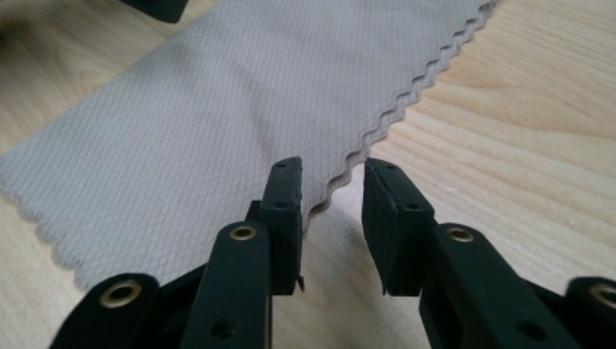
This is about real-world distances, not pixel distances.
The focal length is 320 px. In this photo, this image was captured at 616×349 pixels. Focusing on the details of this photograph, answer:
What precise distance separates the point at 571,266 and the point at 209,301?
11.9cm

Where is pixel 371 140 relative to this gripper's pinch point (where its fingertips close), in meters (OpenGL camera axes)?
(0.018, 0.021, -0.023)

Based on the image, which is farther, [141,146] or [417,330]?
[141,146]

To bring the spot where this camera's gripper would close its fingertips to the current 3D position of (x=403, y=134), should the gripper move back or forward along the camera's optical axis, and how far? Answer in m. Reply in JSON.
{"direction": "forward", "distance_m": 0.024}

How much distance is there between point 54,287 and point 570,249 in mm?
182

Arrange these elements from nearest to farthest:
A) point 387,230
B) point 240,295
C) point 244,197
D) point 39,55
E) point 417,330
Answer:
point 240,295
point 387,230
point 417,330
point 244,197
point 39,55

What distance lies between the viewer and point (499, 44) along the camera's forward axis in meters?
0.16

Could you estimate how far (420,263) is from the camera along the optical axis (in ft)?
0.24

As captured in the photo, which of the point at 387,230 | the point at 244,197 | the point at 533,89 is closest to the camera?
the point at 387,230

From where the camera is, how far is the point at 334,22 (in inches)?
6.96

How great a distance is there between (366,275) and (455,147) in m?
0.07

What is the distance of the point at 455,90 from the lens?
0.486 feet

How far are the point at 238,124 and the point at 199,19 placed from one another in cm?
8.4

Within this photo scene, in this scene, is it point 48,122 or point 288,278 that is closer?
point 288,278

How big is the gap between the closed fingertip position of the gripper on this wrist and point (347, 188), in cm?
1.4

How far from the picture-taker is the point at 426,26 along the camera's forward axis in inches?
6.74

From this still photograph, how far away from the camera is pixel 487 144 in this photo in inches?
5.21

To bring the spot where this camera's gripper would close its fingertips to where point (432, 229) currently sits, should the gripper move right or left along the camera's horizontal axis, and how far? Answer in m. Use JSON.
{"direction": "right", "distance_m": 0.019}

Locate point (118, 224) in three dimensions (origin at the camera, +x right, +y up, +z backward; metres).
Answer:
(-0.073, -0.019, -0.121)

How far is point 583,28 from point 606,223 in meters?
0.12

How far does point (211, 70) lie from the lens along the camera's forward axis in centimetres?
16.1

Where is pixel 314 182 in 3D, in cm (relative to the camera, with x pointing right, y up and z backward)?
(0.3, -0.3, -12.5)

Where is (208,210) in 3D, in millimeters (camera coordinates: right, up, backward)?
(-38, -14, -122)

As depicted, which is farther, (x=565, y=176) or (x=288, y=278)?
(x=565, y=176)

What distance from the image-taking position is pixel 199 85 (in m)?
0.15

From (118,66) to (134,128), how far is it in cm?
4.8

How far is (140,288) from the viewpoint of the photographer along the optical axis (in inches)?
2.37
